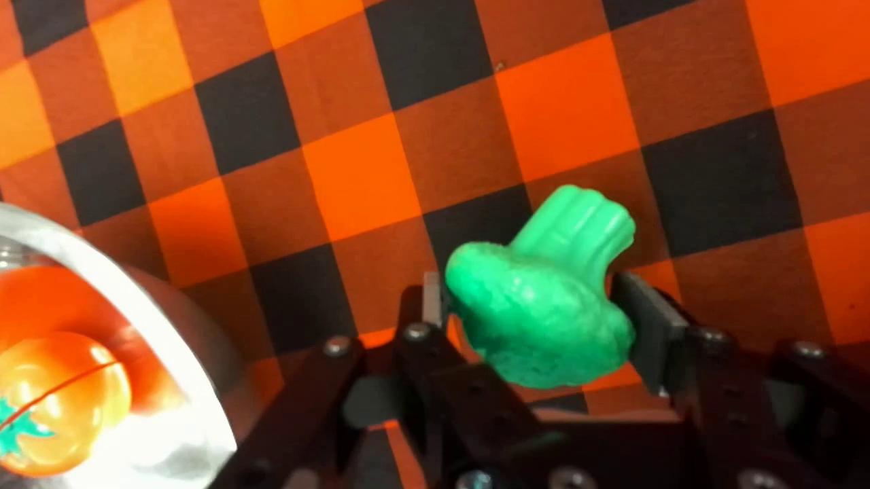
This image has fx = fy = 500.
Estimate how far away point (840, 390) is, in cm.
10.5
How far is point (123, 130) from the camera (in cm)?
22.0
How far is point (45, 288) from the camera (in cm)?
23.2
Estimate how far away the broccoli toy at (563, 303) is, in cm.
14.2
